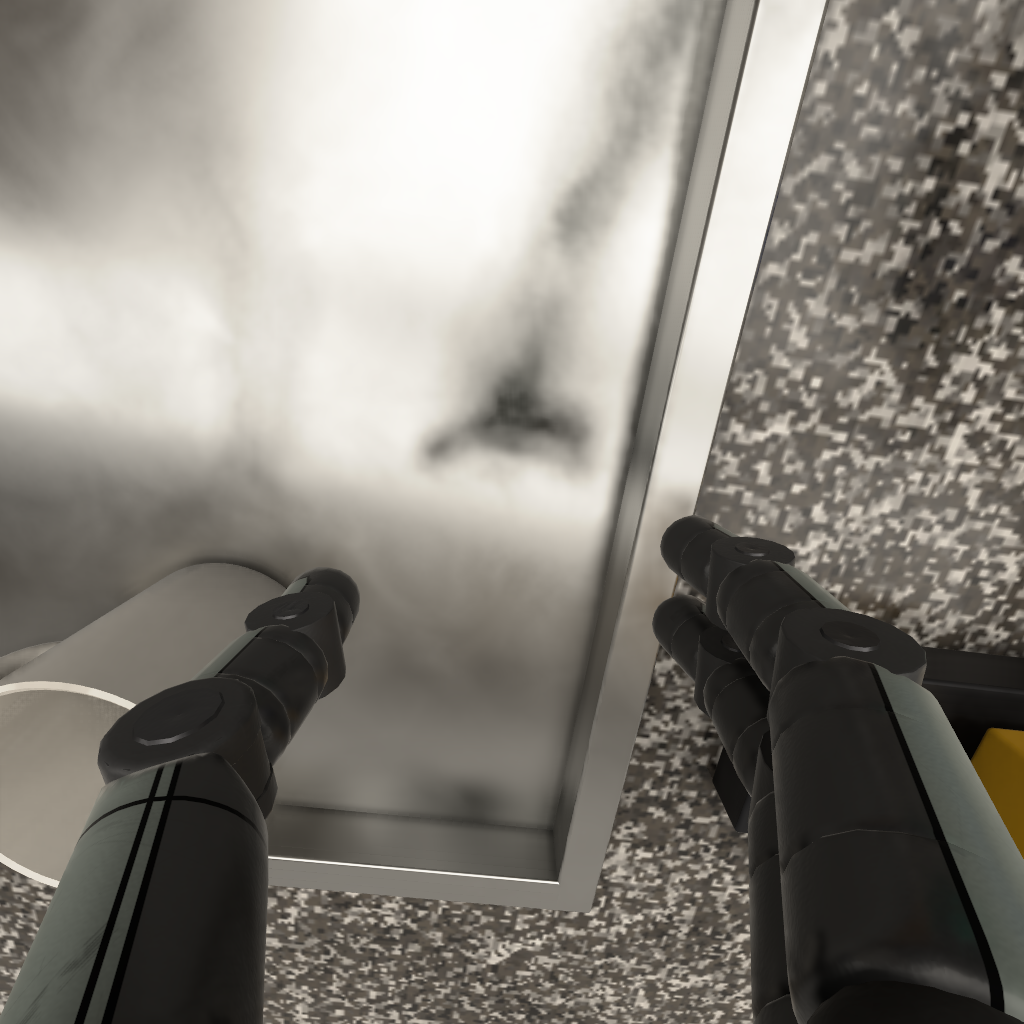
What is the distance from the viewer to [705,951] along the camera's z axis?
0.32 metres

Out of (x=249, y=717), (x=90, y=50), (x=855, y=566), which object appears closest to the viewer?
(x=249, y=717)

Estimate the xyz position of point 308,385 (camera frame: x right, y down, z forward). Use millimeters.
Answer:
(-86, -53, 206)

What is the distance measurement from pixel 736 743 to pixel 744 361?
0.16 m

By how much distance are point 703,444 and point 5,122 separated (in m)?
0.28

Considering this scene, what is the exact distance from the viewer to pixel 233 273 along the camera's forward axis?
19.3 centimetres

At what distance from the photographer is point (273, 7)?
0.17m

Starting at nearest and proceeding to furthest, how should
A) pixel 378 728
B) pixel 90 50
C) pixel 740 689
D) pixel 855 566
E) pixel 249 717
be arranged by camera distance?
1. pixel 249 717
2. pixel 740 689
3. pixel 90 50
4. pixel 855 566
5. pixel 378 728

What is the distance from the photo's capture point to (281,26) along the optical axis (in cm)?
16.8

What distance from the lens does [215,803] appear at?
0.202ft

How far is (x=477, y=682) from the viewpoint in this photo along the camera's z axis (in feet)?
0.83

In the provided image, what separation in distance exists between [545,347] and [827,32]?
0.14m

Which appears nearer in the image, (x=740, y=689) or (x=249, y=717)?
(x=249, y=717)

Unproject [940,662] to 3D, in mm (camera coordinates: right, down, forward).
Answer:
(204, 72, 233)

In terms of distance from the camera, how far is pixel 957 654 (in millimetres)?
242

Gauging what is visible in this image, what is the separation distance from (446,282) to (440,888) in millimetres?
298

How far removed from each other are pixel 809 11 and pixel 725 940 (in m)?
0.46

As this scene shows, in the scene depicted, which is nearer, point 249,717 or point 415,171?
point 249,717

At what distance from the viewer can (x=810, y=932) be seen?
40 millimetres

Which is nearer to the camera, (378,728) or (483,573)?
(483,573)

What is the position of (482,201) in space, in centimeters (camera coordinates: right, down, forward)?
(-1.1, -11.7, 18.5)

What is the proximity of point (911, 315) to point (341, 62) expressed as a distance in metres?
0.24

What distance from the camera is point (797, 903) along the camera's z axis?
1.67 inches
